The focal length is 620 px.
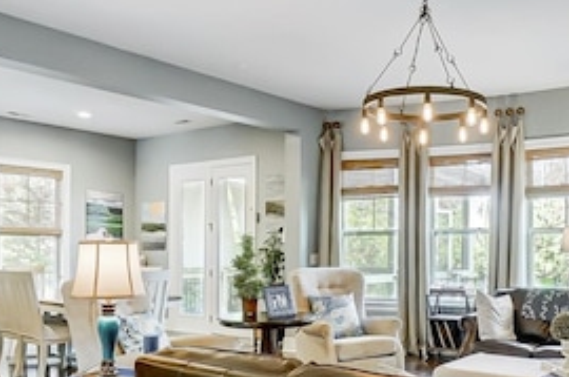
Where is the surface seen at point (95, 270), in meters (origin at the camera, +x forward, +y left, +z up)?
(3.16, 0.87, -0.41)

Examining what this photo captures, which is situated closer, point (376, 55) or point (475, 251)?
point (376, 55)

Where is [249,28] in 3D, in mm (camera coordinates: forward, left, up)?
(5063, 220, 1211)

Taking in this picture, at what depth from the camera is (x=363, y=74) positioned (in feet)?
20.0

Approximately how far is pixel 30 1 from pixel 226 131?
13.6 feet

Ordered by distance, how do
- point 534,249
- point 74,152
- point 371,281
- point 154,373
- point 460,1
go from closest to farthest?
point 154,373, point 460,1, point 534,249, point 371,281, point 74,152

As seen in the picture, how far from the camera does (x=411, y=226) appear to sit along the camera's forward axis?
6.89 metres

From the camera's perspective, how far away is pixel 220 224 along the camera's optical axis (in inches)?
350

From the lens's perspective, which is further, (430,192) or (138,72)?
(430,192)

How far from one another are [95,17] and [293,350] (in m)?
3.07

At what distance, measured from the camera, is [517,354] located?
15.2 ft

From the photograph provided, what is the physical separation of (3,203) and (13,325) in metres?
3.13

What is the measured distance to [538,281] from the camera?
20.3ft

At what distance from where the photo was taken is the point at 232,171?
28.8 feet

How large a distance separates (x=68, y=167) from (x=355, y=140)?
4226 mm

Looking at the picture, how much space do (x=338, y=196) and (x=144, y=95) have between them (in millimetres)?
2524

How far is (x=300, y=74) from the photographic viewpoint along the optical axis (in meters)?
6.26

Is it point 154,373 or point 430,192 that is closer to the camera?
point 154,373

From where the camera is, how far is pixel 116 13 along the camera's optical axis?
16.2 ft

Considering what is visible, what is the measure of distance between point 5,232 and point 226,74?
4238 millimetres

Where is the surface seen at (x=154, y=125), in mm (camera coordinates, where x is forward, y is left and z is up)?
(8988, 1653, 809)

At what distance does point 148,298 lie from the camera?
670cm

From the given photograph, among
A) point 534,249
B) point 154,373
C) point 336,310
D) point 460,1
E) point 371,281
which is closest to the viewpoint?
point 154,373
